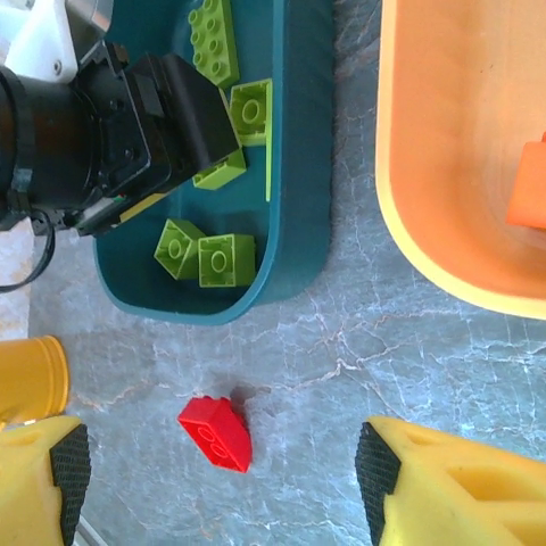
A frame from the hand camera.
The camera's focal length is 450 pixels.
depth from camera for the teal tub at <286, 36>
7.6 inches
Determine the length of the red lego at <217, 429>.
2.2 inches
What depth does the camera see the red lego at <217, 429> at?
10.8 inches
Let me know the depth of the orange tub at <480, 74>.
7.5 inches
